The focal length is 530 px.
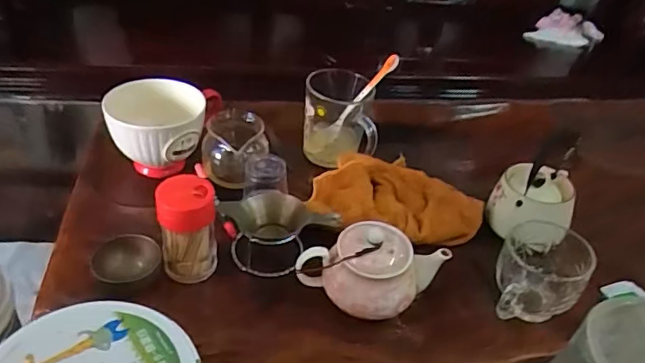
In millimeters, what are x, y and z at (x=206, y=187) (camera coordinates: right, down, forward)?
(-104, 5, 471)

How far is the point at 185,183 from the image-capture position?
0.473 metres

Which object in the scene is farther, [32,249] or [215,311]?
[32,249]

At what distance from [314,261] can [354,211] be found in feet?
0.316

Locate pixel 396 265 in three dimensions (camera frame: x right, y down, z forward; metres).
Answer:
(0.065, 0.075, 0.465)

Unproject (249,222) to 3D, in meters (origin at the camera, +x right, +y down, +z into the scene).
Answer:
(-0.075, 0.042, 0.542)

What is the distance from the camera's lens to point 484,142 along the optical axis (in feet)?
2.525

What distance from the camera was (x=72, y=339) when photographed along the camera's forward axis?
31.9 cm

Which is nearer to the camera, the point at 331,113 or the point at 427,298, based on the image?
the point at 427,298

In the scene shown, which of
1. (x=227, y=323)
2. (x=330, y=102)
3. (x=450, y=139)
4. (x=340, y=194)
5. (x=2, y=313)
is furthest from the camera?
(x=450, y=139)

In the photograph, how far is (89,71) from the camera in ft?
3.908

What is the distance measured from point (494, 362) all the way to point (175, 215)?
0.306m

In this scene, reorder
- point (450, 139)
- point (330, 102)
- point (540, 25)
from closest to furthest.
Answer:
1. point (330, 102)
2. point (450, 139)
3. point (540, 25)

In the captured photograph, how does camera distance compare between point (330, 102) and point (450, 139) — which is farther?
point (450, 139)

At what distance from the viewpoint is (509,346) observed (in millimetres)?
472

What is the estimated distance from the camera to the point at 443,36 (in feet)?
5.649

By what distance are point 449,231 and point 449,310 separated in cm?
9.6

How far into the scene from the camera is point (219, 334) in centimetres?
45.9

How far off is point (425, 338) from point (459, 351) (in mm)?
31

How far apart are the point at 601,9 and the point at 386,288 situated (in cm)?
184.1

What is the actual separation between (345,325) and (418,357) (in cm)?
6.9

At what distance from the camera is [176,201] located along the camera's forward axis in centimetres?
46.2

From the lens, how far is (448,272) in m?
0.551
